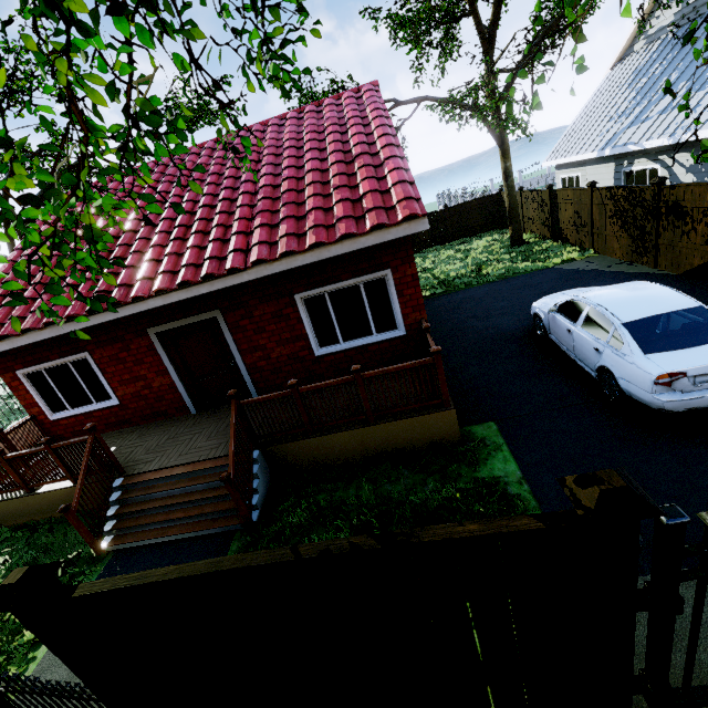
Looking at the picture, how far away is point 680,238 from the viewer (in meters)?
9.41

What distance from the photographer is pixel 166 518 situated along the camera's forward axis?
6.11 meters

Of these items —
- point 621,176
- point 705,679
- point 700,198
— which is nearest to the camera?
point 705,679

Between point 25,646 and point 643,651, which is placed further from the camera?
point 25,646

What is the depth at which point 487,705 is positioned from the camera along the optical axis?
9.02ft

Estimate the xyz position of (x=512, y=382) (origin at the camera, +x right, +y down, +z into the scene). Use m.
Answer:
(3.28, 0.58, 7.32)

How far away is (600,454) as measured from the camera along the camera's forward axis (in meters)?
5.14

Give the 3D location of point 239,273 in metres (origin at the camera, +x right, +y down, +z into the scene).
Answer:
(-2.10, -1.47, 6.49)

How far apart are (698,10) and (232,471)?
20.2 metres

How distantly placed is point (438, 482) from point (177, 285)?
5752 mm

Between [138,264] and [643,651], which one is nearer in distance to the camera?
[643,651]

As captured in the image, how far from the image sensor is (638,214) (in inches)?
422

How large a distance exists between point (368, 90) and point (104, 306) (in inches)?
330

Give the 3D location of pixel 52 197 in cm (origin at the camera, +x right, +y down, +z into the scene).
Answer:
(-197, -103, 232)

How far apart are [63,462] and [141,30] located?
7696 millimetres

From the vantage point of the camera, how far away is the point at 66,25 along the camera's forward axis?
1721mm

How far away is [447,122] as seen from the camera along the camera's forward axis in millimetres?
12523

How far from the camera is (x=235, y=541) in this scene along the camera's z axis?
18.4 ft

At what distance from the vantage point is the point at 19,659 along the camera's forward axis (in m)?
4.81

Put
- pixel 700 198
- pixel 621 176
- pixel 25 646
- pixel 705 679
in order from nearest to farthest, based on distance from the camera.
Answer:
pixel 705 679 → pixel 25 646 → pixel 700 198 → pixel 621 176

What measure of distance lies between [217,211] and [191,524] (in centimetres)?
619

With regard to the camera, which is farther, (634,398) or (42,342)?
(42,342)

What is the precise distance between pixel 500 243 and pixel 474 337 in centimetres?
1085
